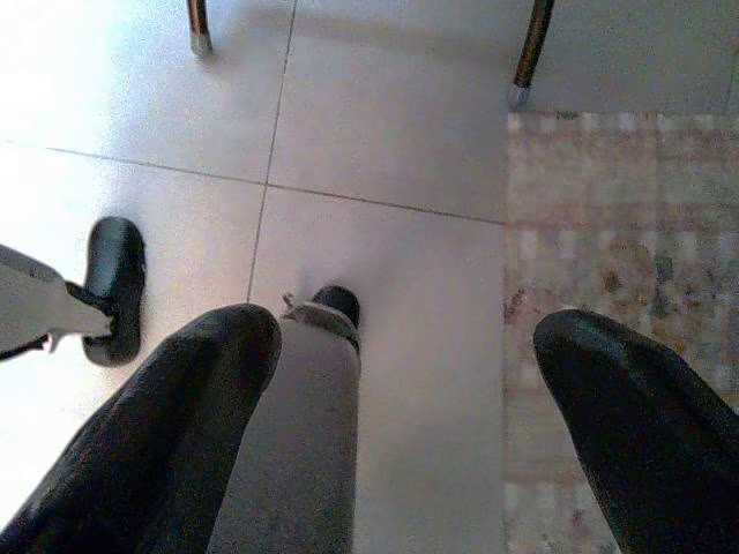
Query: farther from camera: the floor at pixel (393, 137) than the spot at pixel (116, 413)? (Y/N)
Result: Y.
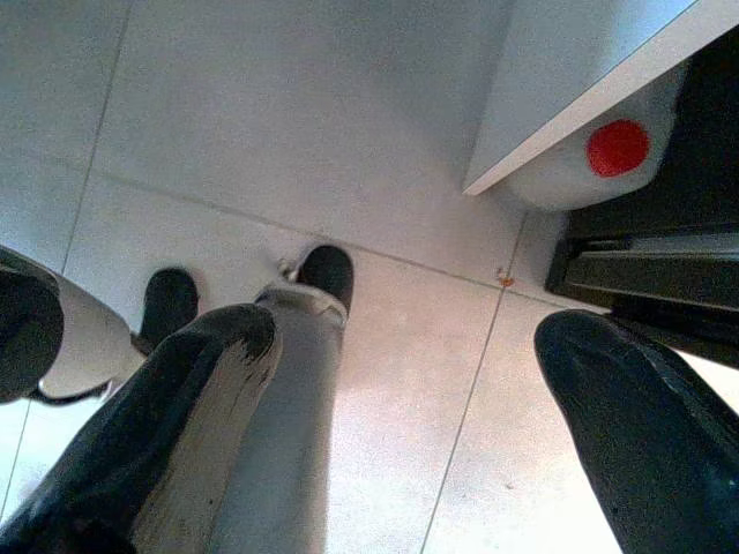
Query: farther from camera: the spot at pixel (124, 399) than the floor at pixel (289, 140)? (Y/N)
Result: N.
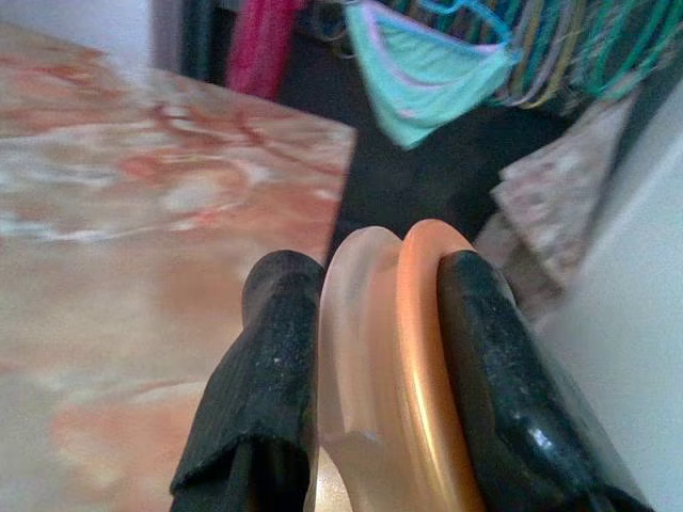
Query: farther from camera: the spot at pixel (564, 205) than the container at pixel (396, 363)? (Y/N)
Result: Y.
